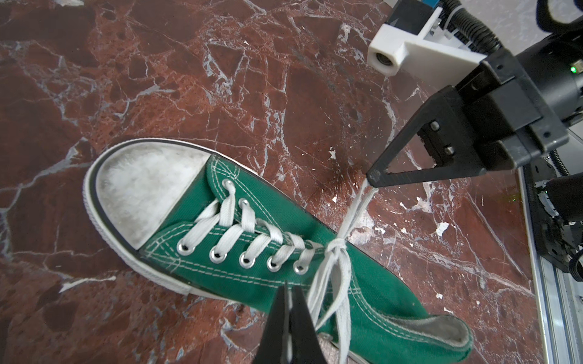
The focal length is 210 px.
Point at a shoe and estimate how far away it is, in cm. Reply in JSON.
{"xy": [201, 226], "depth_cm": 12.1}
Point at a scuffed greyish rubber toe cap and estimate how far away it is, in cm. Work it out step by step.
Location: (144, 176)
Edges: (107, 151), (175, 204)
Apparent size = sqrt((175 - 107)^2 + (204 - 151)^2) = 86 px
True size ≈ 5.1 cm
Distance = focal length * true size / apparent size = 210 * 5.1 / 86 = 12.5 cm
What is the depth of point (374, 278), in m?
0.157
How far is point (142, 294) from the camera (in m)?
0.134
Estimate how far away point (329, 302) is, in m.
0.121
